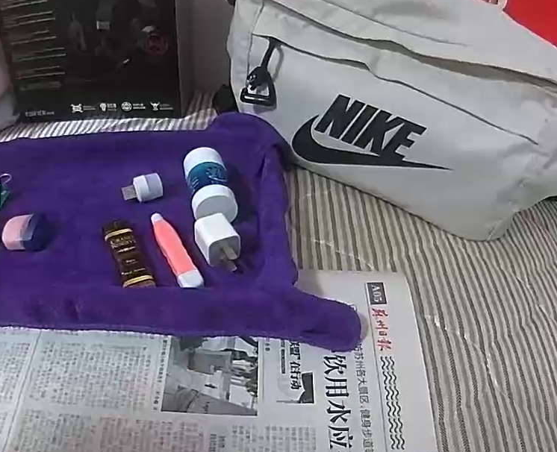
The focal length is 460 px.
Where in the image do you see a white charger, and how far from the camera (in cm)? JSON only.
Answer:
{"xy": [219, 240], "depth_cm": 33.3}

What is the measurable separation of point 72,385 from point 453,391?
10.25 inches

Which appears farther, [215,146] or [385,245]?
[215,146]

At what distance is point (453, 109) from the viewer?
362 mm

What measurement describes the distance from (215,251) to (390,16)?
0.871 ft

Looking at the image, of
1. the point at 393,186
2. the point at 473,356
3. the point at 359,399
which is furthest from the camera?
the point at 393,186

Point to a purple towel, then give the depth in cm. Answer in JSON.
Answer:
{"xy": [65, 306], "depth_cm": 28.1}

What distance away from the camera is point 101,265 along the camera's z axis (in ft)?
1.112

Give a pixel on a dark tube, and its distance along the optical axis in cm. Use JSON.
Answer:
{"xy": [128, 254], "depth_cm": 33.6}

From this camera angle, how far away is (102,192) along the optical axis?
0.408 metres

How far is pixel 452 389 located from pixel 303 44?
1.020 feet

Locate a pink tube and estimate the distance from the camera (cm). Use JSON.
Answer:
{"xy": [176, 250], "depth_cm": 34.2}

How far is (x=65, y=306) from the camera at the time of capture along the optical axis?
28.1cm

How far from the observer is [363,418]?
266 millimetres

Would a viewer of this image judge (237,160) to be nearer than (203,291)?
No

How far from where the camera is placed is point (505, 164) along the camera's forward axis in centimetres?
35.6

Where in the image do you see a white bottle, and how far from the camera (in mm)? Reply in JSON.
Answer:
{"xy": [208, 180], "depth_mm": 373}

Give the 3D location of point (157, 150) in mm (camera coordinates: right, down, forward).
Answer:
(-114, -76, 434)

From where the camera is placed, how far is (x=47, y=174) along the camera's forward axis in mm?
423

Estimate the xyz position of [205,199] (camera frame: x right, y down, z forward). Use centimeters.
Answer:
(-5.6, -2.1, 35.9)

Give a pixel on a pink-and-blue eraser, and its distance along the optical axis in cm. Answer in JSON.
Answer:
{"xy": [25, 232], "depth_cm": 33.8}

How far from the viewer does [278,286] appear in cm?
29.2

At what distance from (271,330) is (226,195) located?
11.9 cm
